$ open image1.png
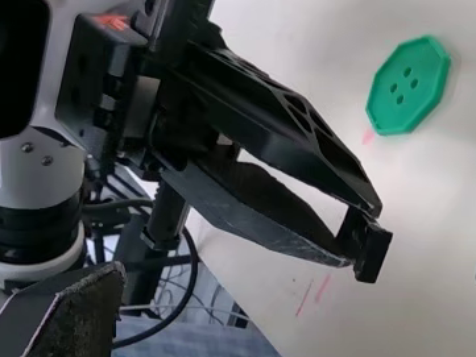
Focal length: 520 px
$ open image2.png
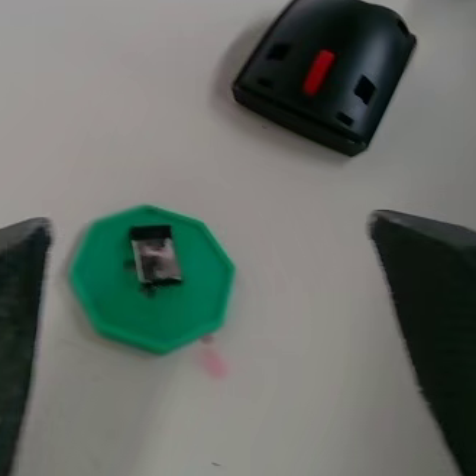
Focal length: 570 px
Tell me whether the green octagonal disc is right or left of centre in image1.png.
right
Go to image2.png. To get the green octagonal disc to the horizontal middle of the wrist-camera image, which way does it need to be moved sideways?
right
